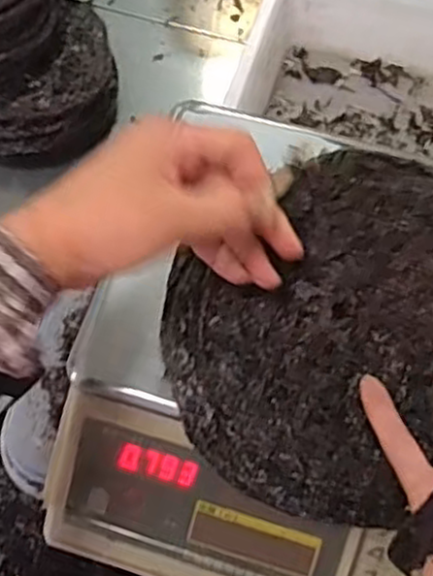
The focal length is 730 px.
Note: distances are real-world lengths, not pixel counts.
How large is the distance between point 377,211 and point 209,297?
0.363ft

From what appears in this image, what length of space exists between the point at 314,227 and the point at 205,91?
512 mm

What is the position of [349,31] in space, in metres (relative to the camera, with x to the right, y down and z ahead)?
(0.159, -0.307, 0.861)

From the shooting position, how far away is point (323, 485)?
0.38m

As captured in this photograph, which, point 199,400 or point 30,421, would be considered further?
point 30,421

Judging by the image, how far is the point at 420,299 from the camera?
1.343 feet

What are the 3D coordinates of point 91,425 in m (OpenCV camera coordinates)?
(-0.082, 0.090, 0.478)

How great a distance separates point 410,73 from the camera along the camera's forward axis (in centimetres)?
87.3

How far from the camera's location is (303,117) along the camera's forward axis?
2.775 ft

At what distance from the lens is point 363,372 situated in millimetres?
396

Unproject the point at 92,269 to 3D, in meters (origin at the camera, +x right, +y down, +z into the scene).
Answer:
(-0.057, -0.009, 0.334)

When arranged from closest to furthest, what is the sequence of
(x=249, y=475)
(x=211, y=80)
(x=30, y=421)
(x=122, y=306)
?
1. (x=249, y=475)
2. (x=122, y=306)
3. (x=30, y=421)
4. (x=211, y=80)

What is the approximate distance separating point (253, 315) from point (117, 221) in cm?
11.0

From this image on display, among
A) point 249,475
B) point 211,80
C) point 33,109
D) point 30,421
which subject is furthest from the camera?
point 211,80

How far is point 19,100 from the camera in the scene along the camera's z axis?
30.51 inches

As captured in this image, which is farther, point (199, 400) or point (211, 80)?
point (211, 80)

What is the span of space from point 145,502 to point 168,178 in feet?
0.80

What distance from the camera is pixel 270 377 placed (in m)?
0.39

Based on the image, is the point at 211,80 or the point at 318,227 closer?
the point at 318,227

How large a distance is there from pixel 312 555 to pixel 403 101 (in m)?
0.57

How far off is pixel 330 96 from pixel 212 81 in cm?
14.5

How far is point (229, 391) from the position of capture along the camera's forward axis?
0.38 meters

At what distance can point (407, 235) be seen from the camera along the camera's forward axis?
41.8 centimetres
